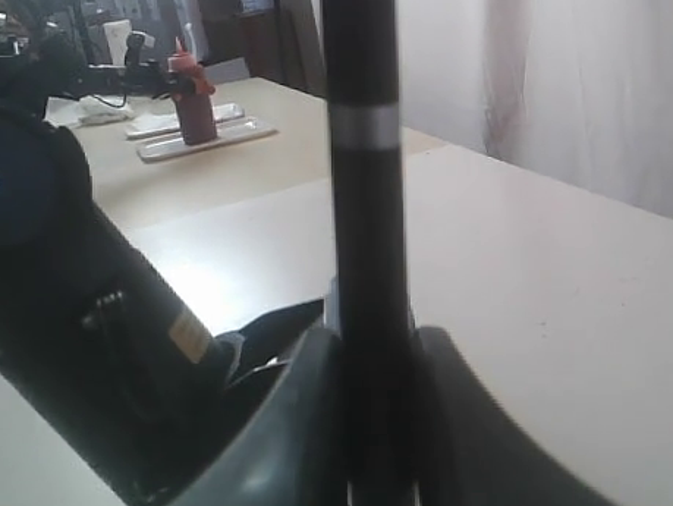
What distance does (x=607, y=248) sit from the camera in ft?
2.08

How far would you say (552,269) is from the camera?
61.6 centimetres

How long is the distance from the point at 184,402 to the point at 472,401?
0.16 metres

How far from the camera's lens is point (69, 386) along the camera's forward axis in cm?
23.2

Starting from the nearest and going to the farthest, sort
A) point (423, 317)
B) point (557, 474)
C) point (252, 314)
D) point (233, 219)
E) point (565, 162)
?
point (557, 474), point (423, 317), point (252, 314), point (233, 219), point (565, 162)

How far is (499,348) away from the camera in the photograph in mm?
511

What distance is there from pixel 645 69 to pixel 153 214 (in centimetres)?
66.5

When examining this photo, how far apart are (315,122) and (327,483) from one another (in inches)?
55.68

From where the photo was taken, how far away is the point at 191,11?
3511mm

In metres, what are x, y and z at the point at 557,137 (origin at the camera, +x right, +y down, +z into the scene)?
(0.312, -0.163, 0.999)

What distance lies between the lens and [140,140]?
1601 millimetres

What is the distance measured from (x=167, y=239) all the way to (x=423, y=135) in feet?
1.60

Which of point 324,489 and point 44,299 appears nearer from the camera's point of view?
point 324,489

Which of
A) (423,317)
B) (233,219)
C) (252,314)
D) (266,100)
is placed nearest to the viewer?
(423,317)

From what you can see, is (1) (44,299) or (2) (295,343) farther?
(2) (295,343)

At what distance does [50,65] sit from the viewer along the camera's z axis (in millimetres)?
1375

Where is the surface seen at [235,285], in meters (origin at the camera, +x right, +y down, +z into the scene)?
(-0.098, 0.031, 0.714)

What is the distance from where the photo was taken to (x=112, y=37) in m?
2.16

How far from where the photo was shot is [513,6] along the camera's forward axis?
3.346 feet

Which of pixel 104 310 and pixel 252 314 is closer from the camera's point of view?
pixel 104 310

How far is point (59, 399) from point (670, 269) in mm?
493

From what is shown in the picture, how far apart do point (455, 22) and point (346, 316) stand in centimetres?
120.3

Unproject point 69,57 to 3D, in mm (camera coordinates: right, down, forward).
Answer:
(-506, -371, 1374)
